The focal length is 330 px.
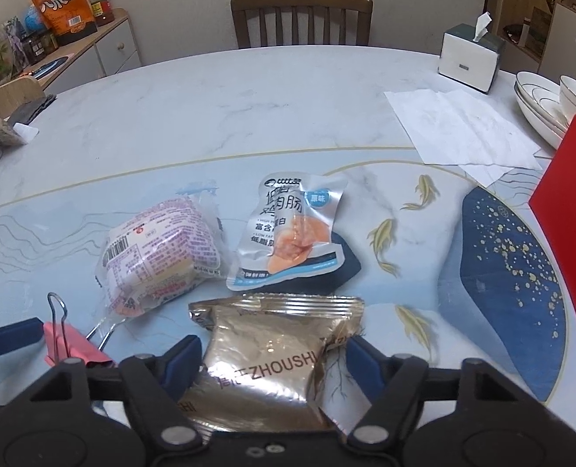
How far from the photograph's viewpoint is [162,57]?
1008 mm

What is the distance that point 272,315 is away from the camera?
148mm

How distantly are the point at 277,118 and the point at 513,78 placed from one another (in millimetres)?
479

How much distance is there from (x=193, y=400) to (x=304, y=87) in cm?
36.6

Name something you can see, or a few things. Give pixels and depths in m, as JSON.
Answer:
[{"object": "gold snack packet", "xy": [269, 359], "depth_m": 0.125}, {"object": "sausage pouch", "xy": [291, 233], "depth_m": 0.212}]

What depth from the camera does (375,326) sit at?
0.19 meters

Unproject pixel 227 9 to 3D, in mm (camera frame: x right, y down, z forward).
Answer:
(-192, -765, 899)

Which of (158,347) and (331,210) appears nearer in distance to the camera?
(158,347)

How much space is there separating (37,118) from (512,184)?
0.70m

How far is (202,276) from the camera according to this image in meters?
0.19

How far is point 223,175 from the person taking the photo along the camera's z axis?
0.28m

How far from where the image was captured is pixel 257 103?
13.97 inches

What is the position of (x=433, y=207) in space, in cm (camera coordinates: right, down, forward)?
(11.8, -2.3, 24.7)

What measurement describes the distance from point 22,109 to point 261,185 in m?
0.56

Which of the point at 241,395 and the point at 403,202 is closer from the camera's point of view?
the point at 241,395

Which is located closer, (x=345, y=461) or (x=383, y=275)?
(x=345, y=461)

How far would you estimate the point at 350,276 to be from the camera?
0.21m

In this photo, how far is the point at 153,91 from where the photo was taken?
15.91 inches
